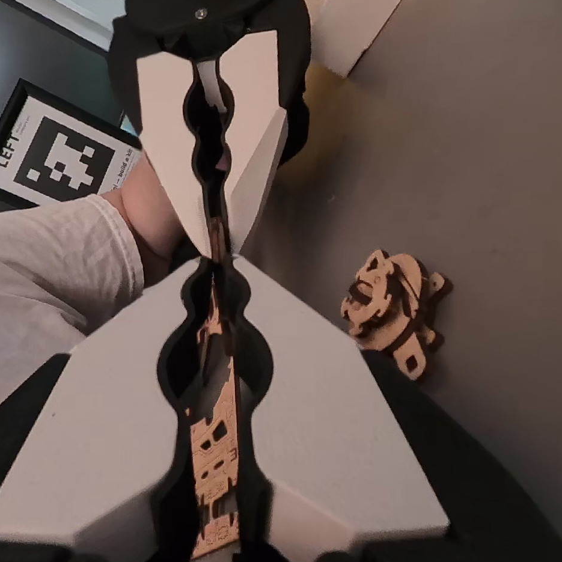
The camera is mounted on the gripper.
Can you tell if the point at column 330, row 256 is more than 400 millimetres away from the camera? No
If you measured from the camera, would the point at column 390, row 45 or the point at column 276, row 27 be closer? The point at column 276, row 27
Report the depth value at the point at column 495, row 22. Say it as you would aloud. One hundred eighty-three millimetres
How far apart, point to point, are the point at column 470, row 324 and the point at column 390, row 45? Say it as you would aloud. One hundred eighty-one millimetres
depth of the point at column 470, row 324
Say it as you would aloud. One hundred thirty-two millimetres
How far apart are the point at column 397, row 387 and the point at column 204, row 162 in real space, point to point? Say it as you would aloud. One hundred thirty-eight millimetres
If you measured straight from the point at column 276, row 27 to the point at column 330, row 256 with a ruler, what would you get? Say it as you would aloud. One hundred millimetres
